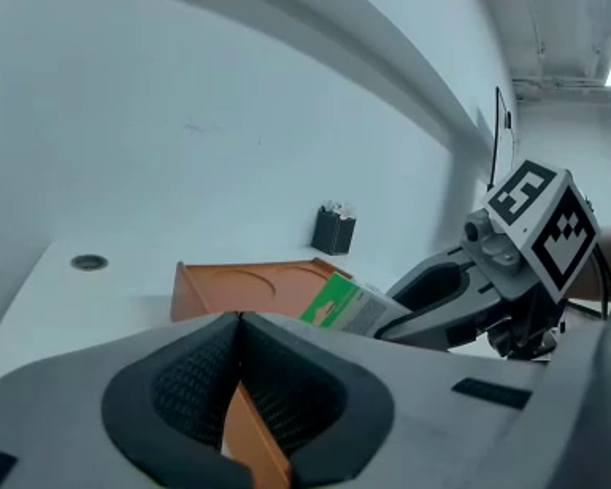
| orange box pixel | 251,283 |
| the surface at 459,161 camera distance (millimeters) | 1924 |
